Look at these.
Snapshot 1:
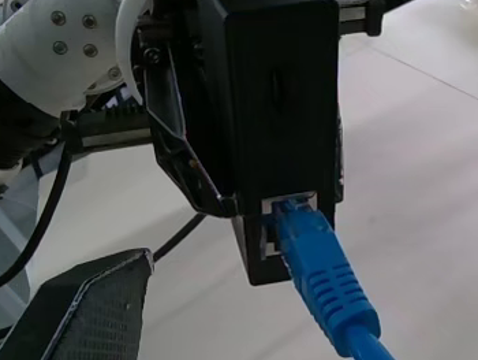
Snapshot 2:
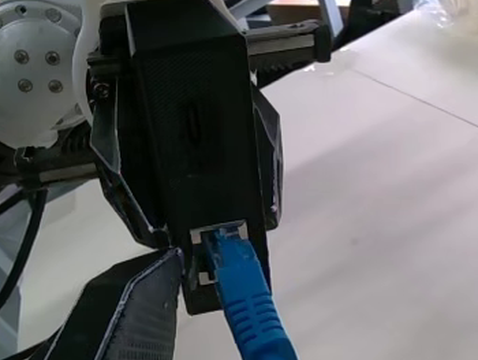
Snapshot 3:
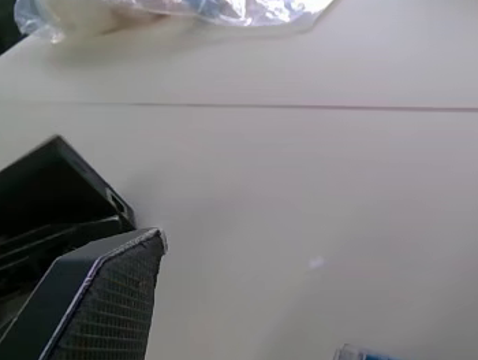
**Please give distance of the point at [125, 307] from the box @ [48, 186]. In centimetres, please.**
18.2

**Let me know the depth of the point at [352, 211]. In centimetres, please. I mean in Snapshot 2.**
36.1

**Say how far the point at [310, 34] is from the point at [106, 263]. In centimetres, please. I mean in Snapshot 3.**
31.2

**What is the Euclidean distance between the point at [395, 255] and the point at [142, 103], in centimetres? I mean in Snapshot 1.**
18.1

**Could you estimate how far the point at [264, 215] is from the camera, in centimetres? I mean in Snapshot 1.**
11.7

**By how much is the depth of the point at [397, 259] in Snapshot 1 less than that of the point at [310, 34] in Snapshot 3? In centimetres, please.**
7.0

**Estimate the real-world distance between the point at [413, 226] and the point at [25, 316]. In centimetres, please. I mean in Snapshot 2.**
31.3

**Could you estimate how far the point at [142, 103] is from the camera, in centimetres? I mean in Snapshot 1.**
17.7

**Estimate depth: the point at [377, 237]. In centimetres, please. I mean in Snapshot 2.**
32.6

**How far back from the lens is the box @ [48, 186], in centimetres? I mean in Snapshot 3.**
25.0

